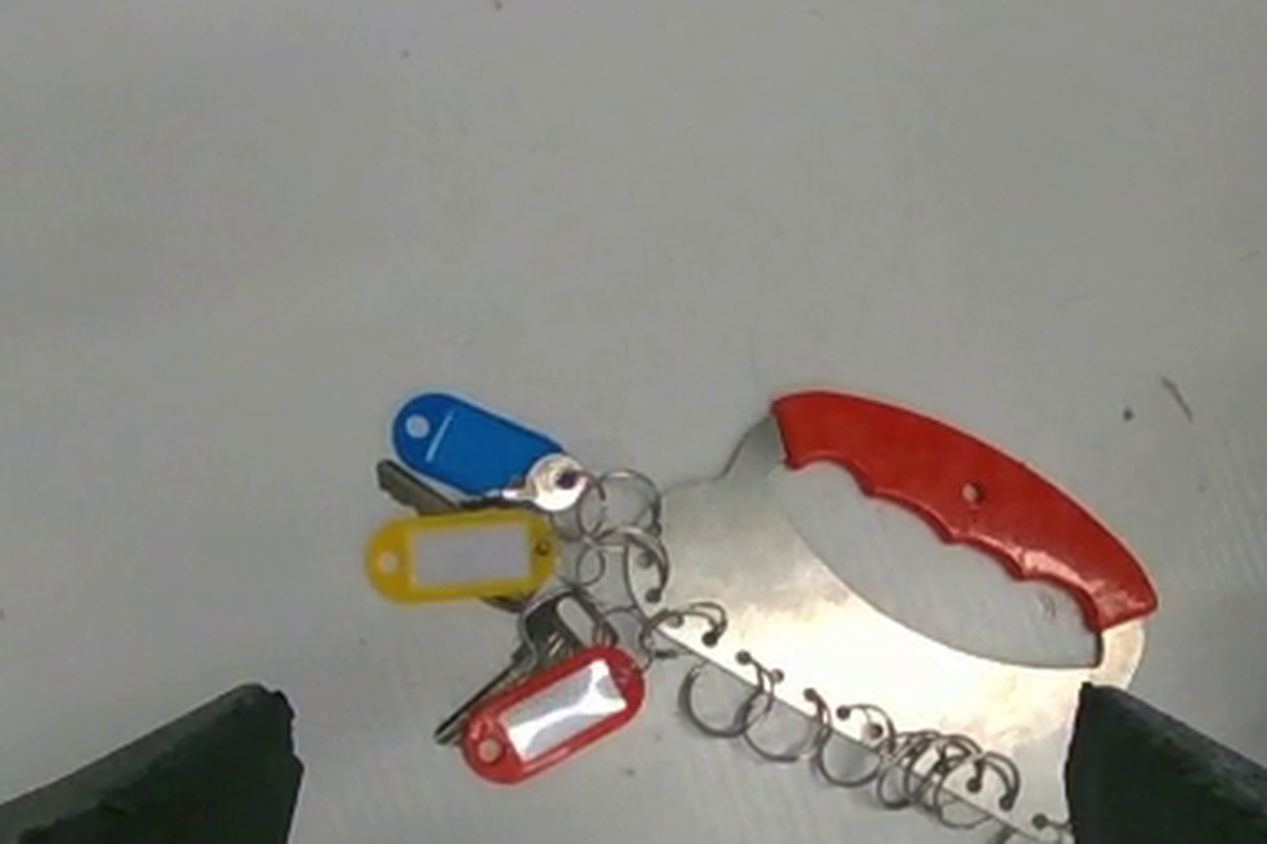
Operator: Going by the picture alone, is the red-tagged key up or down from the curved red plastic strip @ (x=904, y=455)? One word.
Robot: down
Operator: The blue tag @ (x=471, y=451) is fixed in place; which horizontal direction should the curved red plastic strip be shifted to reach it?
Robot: left
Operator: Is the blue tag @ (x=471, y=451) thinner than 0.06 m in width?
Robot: Yes
